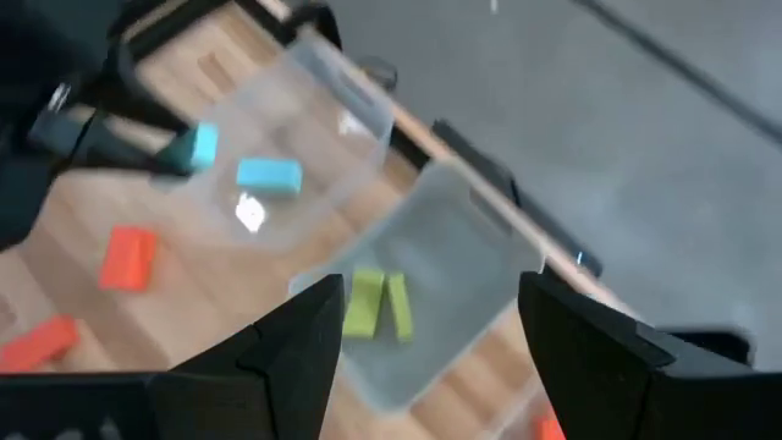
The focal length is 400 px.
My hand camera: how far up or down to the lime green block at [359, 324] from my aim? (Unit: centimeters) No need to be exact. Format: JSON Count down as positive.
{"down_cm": 17}
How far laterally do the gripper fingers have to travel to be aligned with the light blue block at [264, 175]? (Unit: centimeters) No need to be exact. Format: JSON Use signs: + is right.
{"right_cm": -15}
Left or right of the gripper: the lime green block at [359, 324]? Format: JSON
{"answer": "left"}
